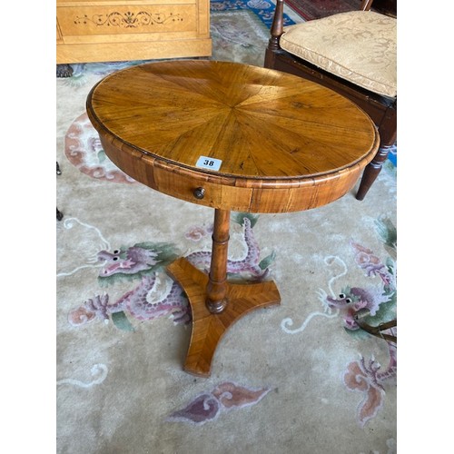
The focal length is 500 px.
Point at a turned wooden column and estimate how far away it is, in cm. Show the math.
Pixel: (219, 263)
Edges: (215, 312), (222, 210)
Span in pixels = √((222 - 215)² + (312 - 210)²) = 102 px
Real span ≈ 27.1 cm
Depth = focal length · real span / span in pixels = 500 · 27.1 / 102 = 132.8 cm
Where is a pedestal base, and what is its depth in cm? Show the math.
Pixel: (218, 320)
Edges: (183, 368), (234, 283)
Span in pixels = √((234 - 183)² + (368 - 283)²) = 99 px
Real span ≈ 28.0 cm
Depth = focal length · real span / span in pixels = 500 · 28.0 / 99 = 141.4 cm
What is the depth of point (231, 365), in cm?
133.3
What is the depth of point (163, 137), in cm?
99.4
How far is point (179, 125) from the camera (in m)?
1.026
